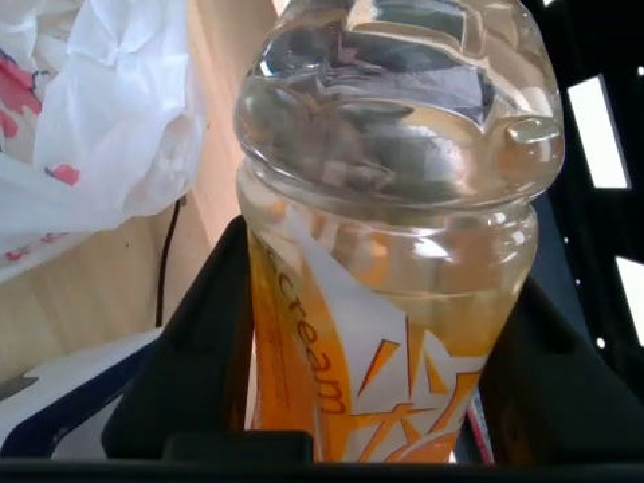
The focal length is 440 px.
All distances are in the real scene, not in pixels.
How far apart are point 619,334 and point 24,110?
4133 millimetres

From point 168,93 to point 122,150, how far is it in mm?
75

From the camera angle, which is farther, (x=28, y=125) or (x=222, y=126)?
(x=222, y=126)

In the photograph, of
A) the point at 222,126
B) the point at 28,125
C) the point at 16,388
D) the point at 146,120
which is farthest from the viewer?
the point at 222,126

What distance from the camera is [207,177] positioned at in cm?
49.9

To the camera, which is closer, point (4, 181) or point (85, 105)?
point (4, 181)

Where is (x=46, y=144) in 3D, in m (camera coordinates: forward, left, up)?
(0.268, 0.167, 0.059)

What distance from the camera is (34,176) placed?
0.186 meters

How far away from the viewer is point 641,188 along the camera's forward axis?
2898 mm

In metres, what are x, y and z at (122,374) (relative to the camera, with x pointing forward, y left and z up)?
(0.170, 0.077, -0.052)

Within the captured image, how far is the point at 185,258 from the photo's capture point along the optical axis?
423 mm

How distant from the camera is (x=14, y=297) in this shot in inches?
8.30

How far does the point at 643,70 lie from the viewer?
260.5 cm

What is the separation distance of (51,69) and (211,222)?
0.237 m

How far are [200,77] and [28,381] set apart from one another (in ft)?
1.292

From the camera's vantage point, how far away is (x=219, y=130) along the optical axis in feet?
1.619

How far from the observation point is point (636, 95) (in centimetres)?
269.9

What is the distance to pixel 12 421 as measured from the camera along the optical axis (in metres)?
0.126

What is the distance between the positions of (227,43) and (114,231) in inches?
10.53

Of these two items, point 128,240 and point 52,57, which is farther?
point 128,240

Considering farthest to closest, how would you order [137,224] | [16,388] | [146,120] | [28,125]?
[137,224]
[146,120]
[28,125]
[16,388]

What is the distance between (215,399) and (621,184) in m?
3.689

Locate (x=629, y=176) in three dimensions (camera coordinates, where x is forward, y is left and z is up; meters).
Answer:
(2.968, -2.081, 0.440)
